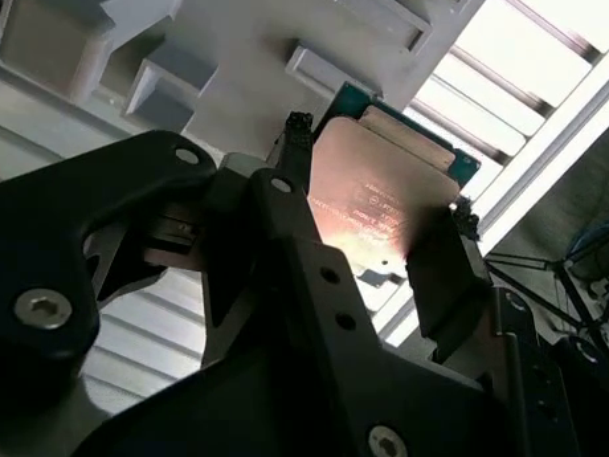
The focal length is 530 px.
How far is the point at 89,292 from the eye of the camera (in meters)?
0.071

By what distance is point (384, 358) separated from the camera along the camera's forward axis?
75 mm

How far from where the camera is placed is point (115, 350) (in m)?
0.460

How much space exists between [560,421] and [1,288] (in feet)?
0.269

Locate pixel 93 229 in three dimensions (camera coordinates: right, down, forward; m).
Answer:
(-0.032, 0.000, 0.082)

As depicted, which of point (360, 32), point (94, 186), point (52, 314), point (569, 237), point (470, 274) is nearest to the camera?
point (52, 314)

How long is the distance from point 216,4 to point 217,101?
0.184 ft

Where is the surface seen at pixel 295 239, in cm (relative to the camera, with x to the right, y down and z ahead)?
(-0.1, 0.2, 9.1)

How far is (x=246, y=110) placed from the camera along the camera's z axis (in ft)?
1.068

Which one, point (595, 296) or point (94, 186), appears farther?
point (595, 296)

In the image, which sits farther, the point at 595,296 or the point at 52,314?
the point at 595,296

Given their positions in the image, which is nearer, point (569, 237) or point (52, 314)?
point (52, 314)

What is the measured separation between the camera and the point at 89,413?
0.217 ft

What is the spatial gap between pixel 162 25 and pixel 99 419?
0.915 ft

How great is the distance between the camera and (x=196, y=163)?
0.352 ft

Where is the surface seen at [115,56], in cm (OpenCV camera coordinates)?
(-11.0, -10.1, 31.3)

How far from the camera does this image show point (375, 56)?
0.300 metres

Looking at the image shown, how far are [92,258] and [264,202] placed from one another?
3.2cm

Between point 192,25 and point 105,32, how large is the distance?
0.451ft

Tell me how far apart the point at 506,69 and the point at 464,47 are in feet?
0.099

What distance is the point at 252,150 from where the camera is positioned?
0.340 metres

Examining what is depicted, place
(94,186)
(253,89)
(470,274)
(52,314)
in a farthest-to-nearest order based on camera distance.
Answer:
(253,89) > (470,274) > (94,186) > (52,314)

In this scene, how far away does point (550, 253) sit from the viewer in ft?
4.586
